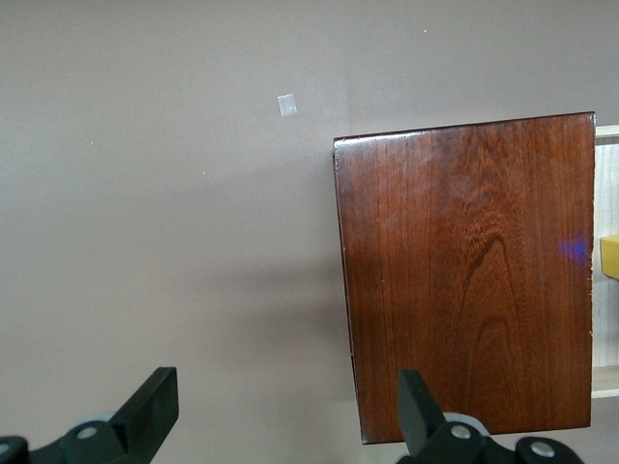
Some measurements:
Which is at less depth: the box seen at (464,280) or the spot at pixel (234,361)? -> the box seen at (464,280)
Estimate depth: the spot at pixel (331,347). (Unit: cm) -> approx. 62.8 cm
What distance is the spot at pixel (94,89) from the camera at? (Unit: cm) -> approx. 57.3 cm
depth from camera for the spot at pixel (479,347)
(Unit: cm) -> approx. 40.3 cm
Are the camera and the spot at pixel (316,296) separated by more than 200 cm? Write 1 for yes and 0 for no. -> 0
